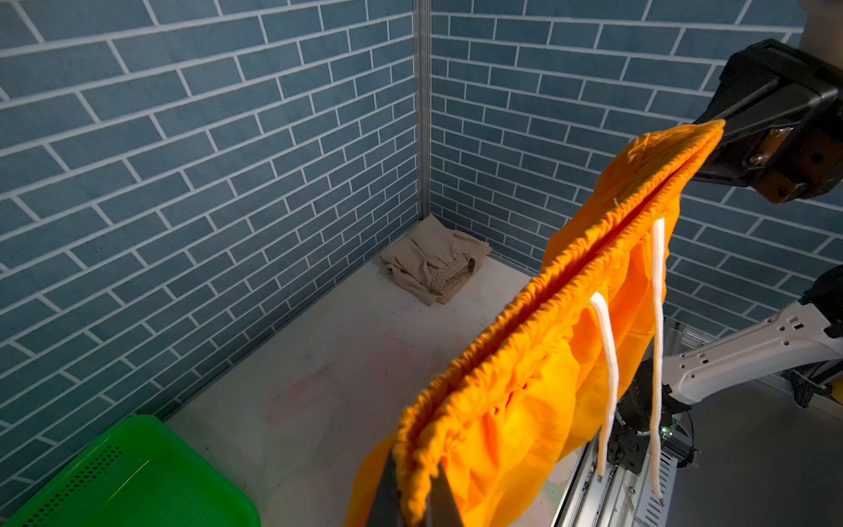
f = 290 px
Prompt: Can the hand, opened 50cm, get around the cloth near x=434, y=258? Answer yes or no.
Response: Yes

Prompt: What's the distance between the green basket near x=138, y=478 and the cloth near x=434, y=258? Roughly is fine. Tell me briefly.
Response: Measured in 3D, the distance from the green basket near x=138, y=478 to the cloth near x=434, y=258 is 78cm.

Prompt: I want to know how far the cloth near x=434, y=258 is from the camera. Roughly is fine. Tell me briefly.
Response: Relative to the camera, the cloth near x=434, y=258 sits at a depth of 88cm.

